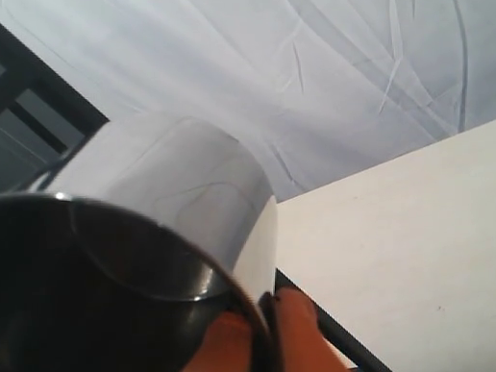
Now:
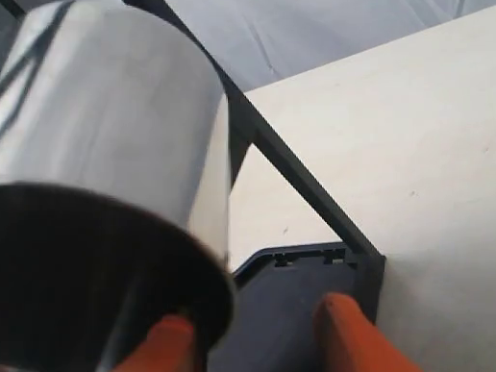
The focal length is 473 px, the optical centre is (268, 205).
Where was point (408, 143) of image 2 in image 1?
[425, 257]
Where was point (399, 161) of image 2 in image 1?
[418, 275]
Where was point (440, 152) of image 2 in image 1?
[458, 266]
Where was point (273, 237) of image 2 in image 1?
hidden
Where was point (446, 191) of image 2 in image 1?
[467, 307]
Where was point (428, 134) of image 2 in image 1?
[444, 247]
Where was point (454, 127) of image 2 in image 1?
[468, 241]
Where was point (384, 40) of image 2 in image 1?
[397, 152]
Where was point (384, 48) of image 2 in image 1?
[395, 164]
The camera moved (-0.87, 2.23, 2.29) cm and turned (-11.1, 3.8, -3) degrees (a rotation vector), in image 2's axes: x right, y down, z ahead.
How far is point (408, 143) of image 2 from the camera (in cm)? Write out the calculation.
Match in image 1: (425, 257)
Lens distortion: small
Corrected for the turn = (425, 257) rotated by (11.1, -3.8, 3) degrees = (390, 172)
Shift in y = 172 − 143 = 29 px
Pixels from centre = 172 − 205 = -33 px
Depth = (focal length × move down − pixels from centre × move ahead) / shift = (473 × 2.23 − (-33) × 2.29) / 29 = (1054.79 − (-75.57)) / 29 = 1130.36 / 29 = 39.0 cm
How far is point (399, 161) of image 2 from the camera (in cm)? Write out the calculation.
Match in image 1: (418, 275)
Lens distortion: small
Corrected for the turn = (418, 275) rotated by (11.1, -3.8, 3) degrees = (381, 189)
Shift in y = 189 − 161 = 28 px
Pixels from centre = 189 − 205 = -16 px
Depth = (focal length × move down − pixels from centre × move ahead) / shift = (473 × 2.23 − (-16) × 2.29) / 28 = (1054.79 − (-36.64)) / 28 = 1091.43 / 28 = 39.0 cm
